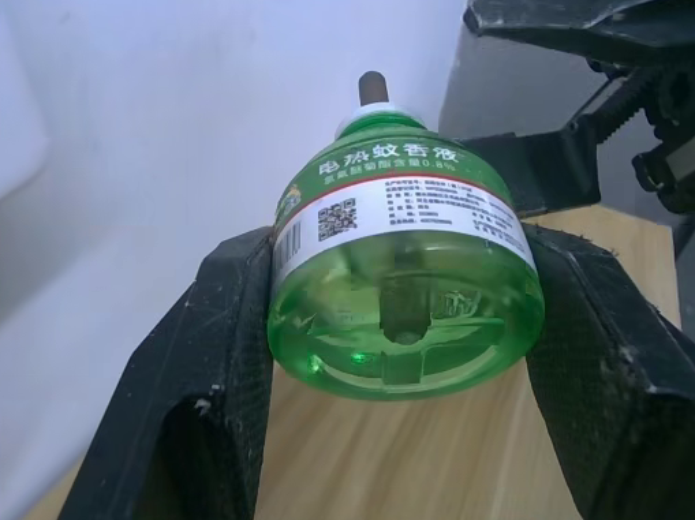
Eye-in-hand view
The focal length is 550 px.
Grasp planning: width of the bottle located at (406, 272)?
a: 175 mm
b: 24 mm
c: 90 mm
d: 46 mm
d
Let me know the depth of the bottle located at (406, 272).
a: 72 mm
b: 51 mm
a
